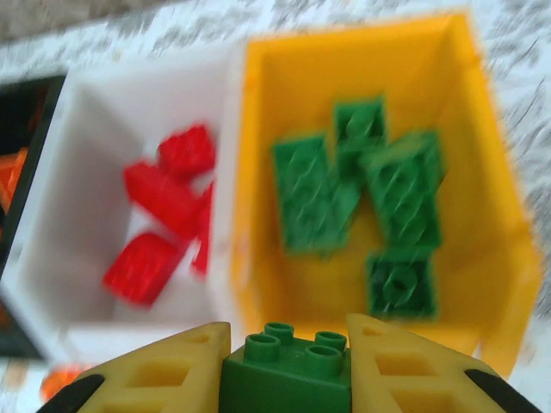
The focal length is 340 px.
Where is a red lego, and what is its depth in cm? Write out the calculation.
Position in the image: (188, 152)
Edge pixels: (178, 132), (196, 175)
Size in pixels = √((196 − 178)² + (175 − 132)²) = 47 px
Actual size ≈ 3.5 cm
Depth = focal length × actual size / size in pixels = 340 × 3.5 / 47 = 25.3 cm
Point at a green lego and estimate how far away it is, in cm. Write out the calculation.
Position in the image: (399, 274)
Edge pixels: (398, 250), (402, 318)
Size in pixels = √((402 − 398)² + (318 − 250)²) = 68 px
Actual size ≈ 3.3 cm
Depth = focal length × actual size / size in pixels = 340 × 3.3 / 68 = 16.5 cm
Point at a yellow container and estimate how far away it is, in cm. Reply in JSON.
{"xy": [419, 62], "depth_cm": 19.4}
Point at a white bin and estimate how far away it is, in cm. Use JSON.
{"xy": [115, 112], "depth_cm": 24.2}
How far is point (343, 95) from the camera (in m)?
0.22
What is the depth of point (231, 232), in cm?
15.1
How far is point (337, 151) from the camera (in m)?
0.19
